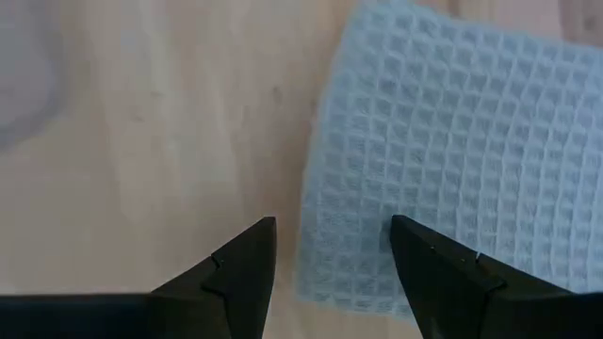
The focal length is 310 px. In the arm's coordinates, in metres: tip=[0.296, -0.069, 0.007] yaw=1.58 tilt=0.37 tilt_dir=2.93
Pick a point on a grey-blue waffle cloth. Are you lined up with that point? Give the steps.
Grey-blue waffle cloth: pixel (443, 180)
Where the gripper would land: (332, 225)
Gap right in the image ~ 0.041 m
Gap up in the image ~ 0.016 m
Image right, in the arm's axes = (cos(yaw), sin(yaw)) = (cos(1.58), sin(1.58)) = (-0.009, 1.000)
Image up, in the arm's axes = (-sin(yaw), cos(yaw)) = (-1.000, -0.009)
Move = gap right * image right + gap up * image up = 0.041 * (-0.009, 1.000) + 0.016 * (-1.000, -0.009) = (-0.016, 0.041) m
Goal = tip + move = (0.296, -0.069) + (-0.016, 0.041) = (0.280, -0.028) m
Distance to move = sqrt((-0.016)**2 + 0.041**2) = 0.044 m
Lined up (within 0.02 m)? 0.044 >= 0.02, so no
